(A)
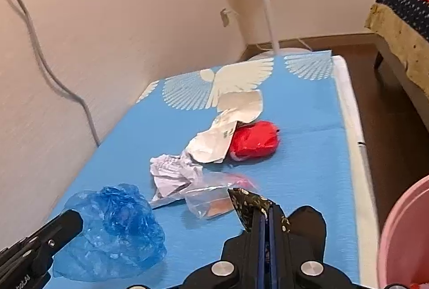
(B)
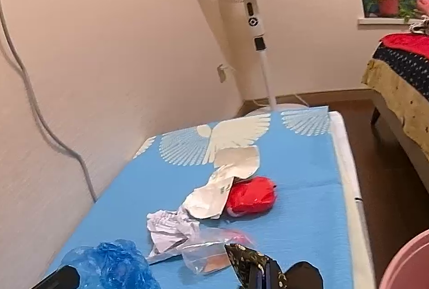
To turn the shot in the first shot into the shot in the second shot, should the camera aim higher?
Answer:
Yes
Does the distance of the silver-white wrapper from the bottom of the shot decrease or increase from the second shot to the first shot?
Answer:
Increase
